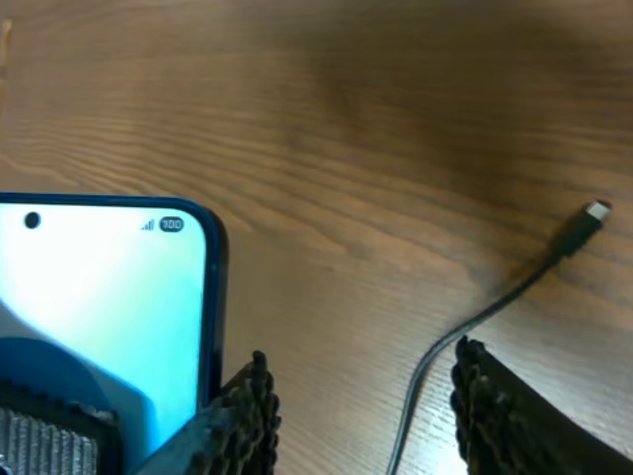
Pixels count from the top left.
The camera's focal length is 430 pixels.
Please report the distance between the lens and the surface at (416, 288).
Answer:
Depth: 0.25 meters.
distance the surface at (381, 202) and the surface at (489, 197)
Answer:
About 0.07 meters.
Report the point-to-point distance between the surface at (103, 81) and the surface at (332, 417).
Answer:
0.44 meters
What depth would a depth sensor at the camera report for the surface at (526, 283)?
Answer:
The depth is 0.21 meters.
